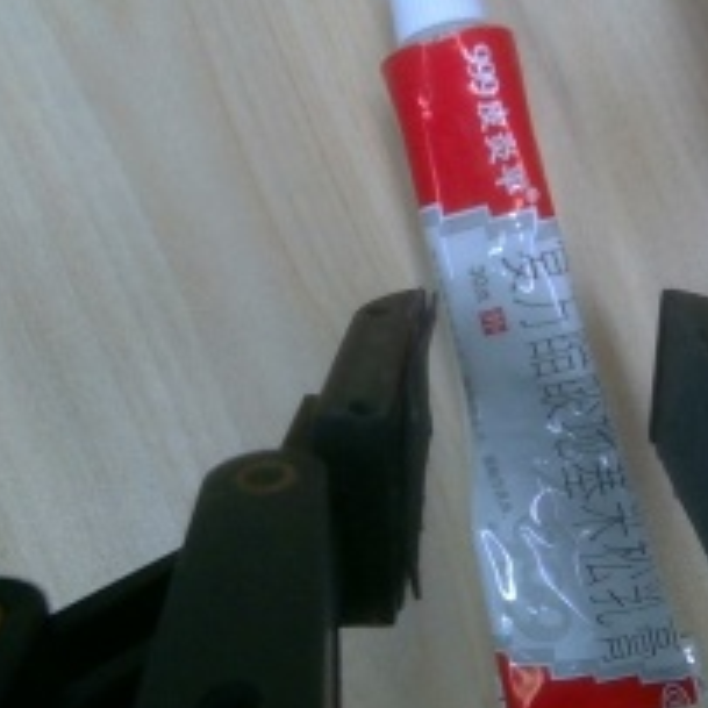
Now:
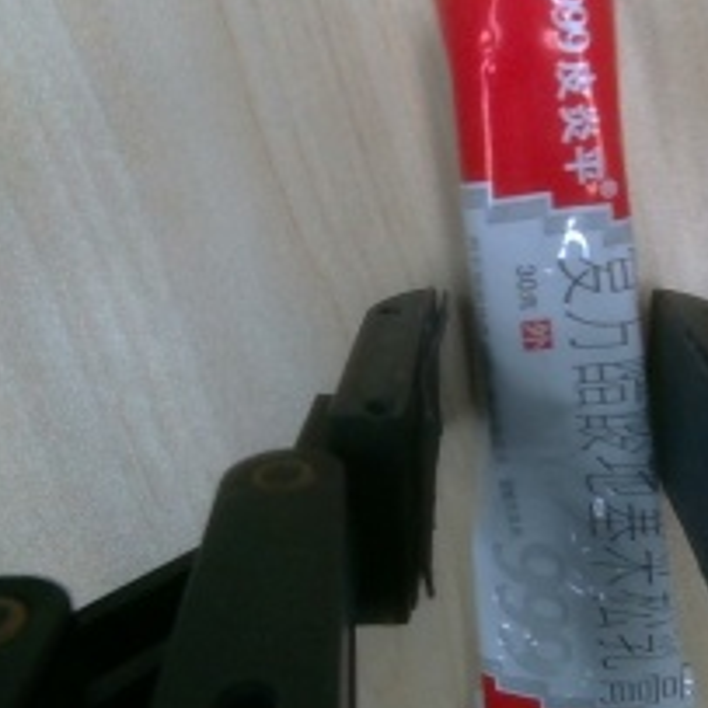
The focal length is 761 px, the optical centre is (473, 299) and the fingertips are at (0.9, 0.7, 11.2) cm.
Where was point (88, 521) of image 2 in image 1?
[139, 555]
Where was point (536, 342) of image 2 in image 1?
[493, 328]
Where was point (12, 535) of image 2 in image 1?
[76, 573]
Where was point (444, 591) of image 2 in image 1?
[436, 588]
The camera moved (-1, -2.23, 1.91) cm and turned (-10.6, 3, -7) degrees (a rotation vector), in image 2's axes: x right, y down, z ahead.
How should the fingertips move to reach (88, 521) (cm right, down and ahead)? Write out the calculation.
Match in image 1: (139, 555)
Lens distortion: small
Corrected for the turn = (139, 555) rotated by (10.6, -3, 7) degrees = (84, 367)
Shift in y = 367 - 521 = -154 px
Pixels from centre = 367 - 299 = 68 px
Depth = (focal length * move down - pixels from centre * move ahead) / shift = (761 * (-2.23) - 68 * 1.91) / (-154) = (-1697.03 - 129.88) / (-154) = -1826.91 / (-154) = 11.9 cm
Right of the camera = (x - centre x) * depth / focal length = (88 - 473) * 11.9 / 761 = -6.0 cm
Down from the camera = (y - centre y) * depth / focal length = (521 - 299) * 11.9 / 761 = 3.5 cm
Offset = (right, down, depth) - fingertips = (-6.0, 3.5, 11.9) - (0.9, 0.7, 11.2) = (-6.9, 2.8, 0.7) cm
Would closing now pinch that exact spot? no
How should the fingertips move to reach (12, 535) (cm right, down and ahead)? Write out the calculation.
Match in image 1: (76, 573)
Lens distortion: small
Corrected for the turn = (76, 573) rotated by (10.6, -3, 7) degrees = (20, 377)
Shift in y = 377 - 535 = -158 px
Pixels from centre = 377 - 299 = 78 px
Depth = (focal length * move down - pixels from centre * move ahead) / shift = (761 * (-2.23) - 78 * 1.91) / (-158) = (-1697.03 - 148.98) / (-158) = -1846.01 / (-158) = 11.7 cm
Right of the camera = (x - centre x) * depth / focal length = (12 - 473) * 11.7 / 761 = -7.1 cm
Down from the camera = (y - centre y) * depth / focal length = (535 - 299) * 11.7 / 761 = 3.6 cm
Offset = (right, down, depth) - fingertips = (-7.1, 3.6, 11.7) - (0.9, 0.7, 11.2) = (-8.0, 2.9, 0.5) cm
Would closing now pinch that exact spot? no
